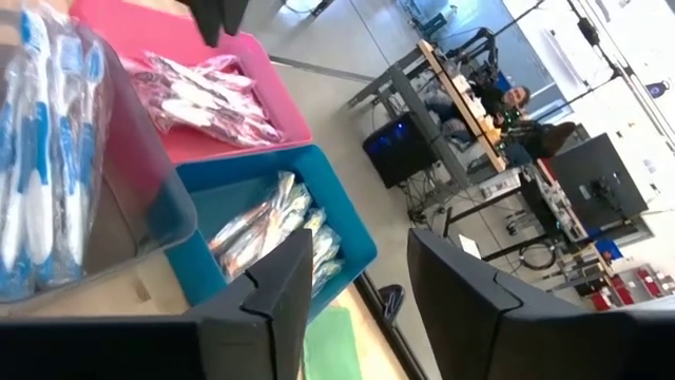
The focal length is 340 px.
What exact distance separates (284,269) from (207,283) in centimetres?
24.5

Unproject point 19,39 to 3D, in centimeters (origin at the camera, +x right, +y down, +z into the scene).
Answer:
(-21.7, -10.1, 23.4)

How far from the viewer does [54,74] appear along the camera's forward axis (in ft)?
0.798

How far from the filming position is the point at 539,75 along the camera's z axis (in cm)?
328.7

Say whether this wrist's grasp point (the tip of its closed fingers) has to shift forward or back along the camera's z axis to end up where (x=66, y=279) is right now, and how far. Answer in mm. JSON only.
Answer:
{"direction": "forward", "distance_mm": 117}

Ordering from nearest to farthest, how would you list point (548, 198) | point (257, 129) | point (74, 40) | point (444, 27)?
point (74, 40), point (257, 129), point (548, 198), point (444, 27)

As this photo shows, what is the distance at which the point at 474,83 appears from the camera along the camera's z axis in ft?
10.004

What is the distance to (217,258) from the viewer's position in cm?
34.7

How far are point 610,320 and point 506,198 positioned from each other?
3580mm

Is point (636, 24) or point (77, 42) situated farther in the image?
point (636, 24)

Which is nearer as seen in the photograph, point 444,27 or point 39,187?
point 39,187

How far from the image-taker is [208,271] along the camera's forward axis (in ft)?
0.941

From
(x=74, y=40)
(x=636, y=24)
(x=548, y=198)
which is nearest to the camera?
(x=74, y=40)

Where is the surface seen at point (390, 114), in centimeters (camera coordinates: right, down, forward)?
(49.6, -66.7, 314.5)

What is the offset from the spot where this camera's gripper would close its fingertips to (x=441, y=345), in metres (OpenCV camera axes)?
(0.015, 0.020, -0.027)

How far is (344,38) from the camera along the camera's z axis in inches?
154.81

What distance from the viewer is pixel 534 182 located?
2.991m

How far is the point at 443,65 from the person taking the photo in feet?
8.984

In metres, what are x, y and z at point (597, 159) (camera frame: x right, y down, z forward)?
(1.967, -0.208, 2.566)

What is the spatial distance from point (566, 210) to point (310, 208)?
2903 millimetres

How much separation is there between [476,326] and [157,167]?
0.941 ft

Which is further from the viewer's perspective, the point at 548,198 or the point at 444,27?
the point at 444,27

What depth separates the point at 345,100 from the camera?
3.159 m

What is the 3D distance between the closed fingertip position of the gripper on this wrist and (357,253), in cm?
39.6

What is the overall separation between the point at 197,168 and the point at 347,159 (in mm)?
2343

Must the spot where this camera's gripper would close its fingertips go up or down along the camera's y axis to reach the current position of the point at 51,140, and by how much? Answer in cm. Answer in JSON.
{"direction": "up", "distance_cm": 5.1}

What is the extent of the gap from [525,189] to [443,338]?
11.057 feet
